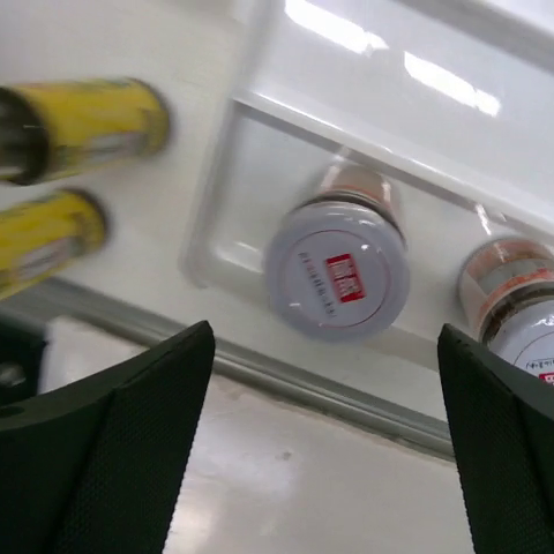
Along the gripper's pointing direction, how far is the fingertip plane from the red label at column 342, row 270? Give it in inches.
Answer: 1.5 inches.
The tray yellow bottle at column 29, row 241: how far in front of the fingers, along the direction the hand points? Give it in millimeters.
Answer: 76 millimeters.
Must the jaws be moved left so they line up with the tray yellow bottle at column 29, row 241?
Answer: Yes.
